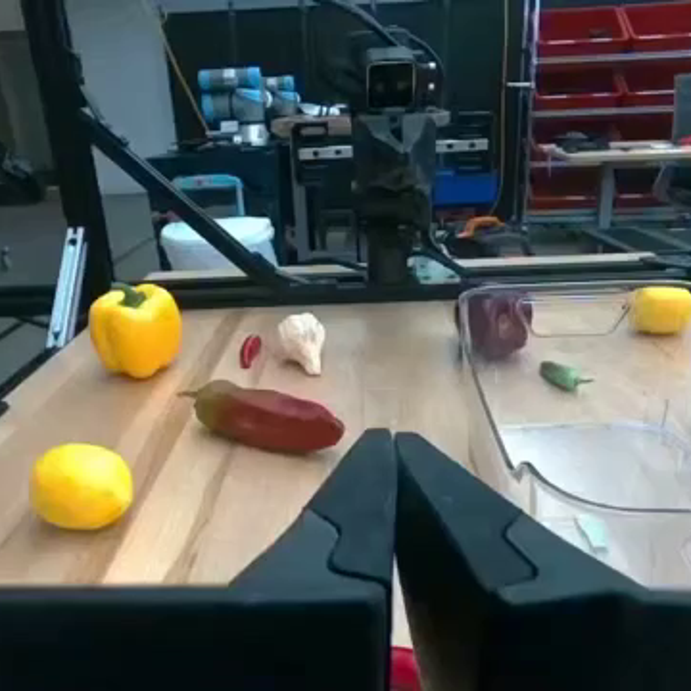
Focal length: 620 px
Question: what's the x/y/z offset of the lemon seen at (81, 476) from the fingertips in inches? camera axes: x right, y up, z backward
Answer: (-6.3, -2.2, -9.8)

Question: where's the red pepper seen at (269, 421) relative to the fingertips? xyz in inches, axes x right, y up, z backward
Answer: (-2.4, -1.3, -13.3)

